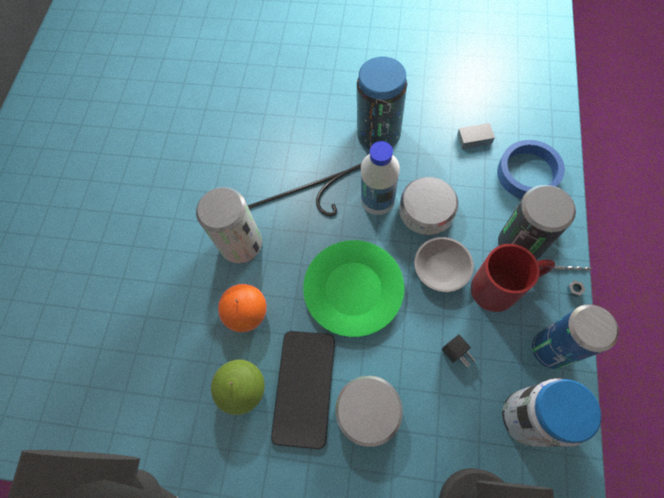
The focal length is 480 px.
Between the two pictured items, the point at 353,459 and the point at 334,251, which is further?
the point at 334,251

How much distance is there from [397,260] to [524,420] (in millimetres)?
276

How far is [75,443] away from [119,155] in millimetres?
451

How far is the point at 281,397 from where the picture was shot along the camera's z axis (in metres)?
0.64

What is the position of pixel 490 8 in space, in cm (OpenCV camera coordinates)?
(29.3, -44.5, 89.2)

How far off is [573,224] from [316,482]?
0.52 metres

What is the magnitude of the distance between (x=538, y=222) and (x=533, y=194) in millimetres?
38

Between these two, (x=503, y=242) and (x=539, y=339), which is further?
(x=503, y=242)

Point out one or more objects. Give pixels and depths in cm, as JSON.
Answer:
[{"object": "can", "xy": [229, 224], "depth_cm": 61.5}, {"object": "phone", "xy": [304, 390], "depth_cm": 64.2}, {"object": "block", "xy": [476, 135], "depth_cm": 76.8}]

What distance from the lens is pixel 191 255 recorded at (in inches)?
28.95

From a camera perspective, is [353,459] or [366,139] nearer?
[353,459]

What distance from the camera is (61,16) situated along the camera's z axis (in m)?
0.94

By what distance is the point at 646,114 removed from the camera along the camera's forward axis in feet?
5.20

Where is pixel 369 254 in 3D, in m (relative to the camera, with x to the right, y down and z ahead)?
(0.056, 0.008, 0.708)

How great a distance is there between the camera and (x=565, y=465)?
1.966 feet

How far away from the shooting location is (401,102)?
689 millimetres

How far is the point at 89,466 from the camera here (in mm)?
269

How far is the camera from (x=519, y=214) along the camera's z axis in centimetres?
61.6
